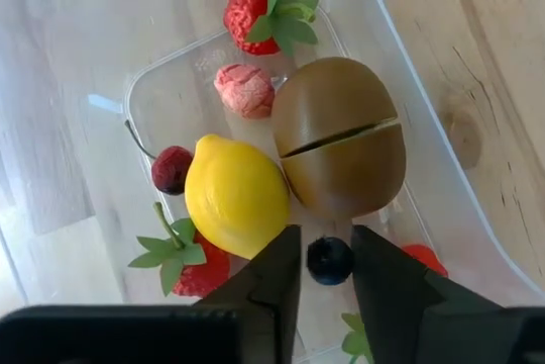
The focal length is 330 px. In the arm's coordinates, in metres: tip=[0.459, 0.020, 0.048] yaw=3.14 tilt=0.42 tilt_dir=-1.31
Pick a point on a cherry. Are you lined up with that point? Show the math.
Cherry: pixel (171, 168)
Spot straight below the gripper: (332, 242)
Gap right in the picture ≈ -0.075 m
Gap up in the picture ≈ 0.030 m
Picture right, in the arm's axes = (cos(yaw), sin(yaw)) = (cos(3.14), sin(3.14)) = (-1.000, 0.002)
Picture up, in the arm's axes = (-sin(yaw), cos(yaw)) = (-0.002, -1.000)
Move = gap right × picture right + gap up × picture up = -0.075 × (-1.000, 0.002) + 0.030 × (-0.002, -1.000) = (0.075, -0.030) m
New position = tip + move = (0.459, 0.020) + (0.075, -0.030) = (0.534, -0.010) m
Length of the move = √(0.075² + (-0.030)²) = 0.081 m
Lined up (within 0.02 m)? 0.081 ≥ 0.02, so no
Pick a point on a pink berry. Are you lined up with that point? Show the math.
Pink berry: pixel (244, 89)
Spot straight below the gripper: (332, 242)
Gap right in the picture ≈ -0.038 m
Gap up in the picture ≈ 0.063 m
Picture right, in the arm's axes = (cos(yaw), sin(yaw)) = (cos(3.14), sin(3.14)) = (-1.000, 0.002)
Picture up, in the arm's axes = (-sin(yaw), cos(yaw)) = (-0.002, -1.000)
Move = gap right × picture right + gap up × picture up = -0.038 × (-1.000, 0.002) + 0.063 × (-0.002, -1.000) = (0.038, -0.063) m
New position = tip + move = (0.459, 0.020) + (0.038, -0.063) = (0.497, -0.043) m
Length of the move = √(0.038² + (-0.063)²) = 0.074 m
Lined up (within 0.02 m)? 0.074 ≥ 0.02, so no
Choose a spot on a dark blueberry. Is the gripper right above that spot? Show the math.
Dark blueberry: pixel (330, 262)
Spot straight below the gripper: (332, 242)
Gap right in the picture ≈ 0.000 m
Gap up in the picture ≈ -0.005 m
Picture right, in the arm's axes = (cos(yaw), sin(yaw)) = (cos(3.14), sin(3.14)) = (-1.000, 0.002)
Picture up, in the arm's axes = (-sin(yaw), cos(yaw)) = (-0.002, -1.000)
Move = gap right × picture right + gap up × picture up = 0.000 × (-1.000, 0.002) + (-0.005) × (-0.002, -1.000) = (0.000, 0.005) m
New position = tip + move = (0.459, 0.020) + (0.000, 0.005) = (0.459, 0.025) m
Length of the move = √(0.000² + 0.005²) = 0.005 m
Lined up (within 0.02 m)? 0.005 < 0.02, so yes
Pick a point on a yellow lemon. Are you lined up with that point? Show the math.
Yellow lemon: pixel (237, 197)
Spot straight below the gripper: (332, 242)
Gap right in the picture ≈ -0.037 m
Gap up in the picture ≈ 0.015 m
Picture right, in the arm's axes = (cos(yaw), sin(yaw)) = (cos(3.14), sin(3.14)) = (-1.000, 0.002)
Picture up, in the arm's axes = (-sin(yaw), cos(yaw)) = (-0.002, -1.000)
Move = gap right × picture right + gap up × picture up = -0.037 × (-1.000, 0.002) + 0.015 × (-0.002, -1.000) = (0.037, -0.015) m
New position = tip + move = (0.459, 0.020) + (0.037, -0.015) = (0.496, 0.005) m
Length of the move = √(0.037² + (-0.015)²) = 0.040 m
Lined up (within 0.02 m)? 0.040 ≥ 0.02, so no
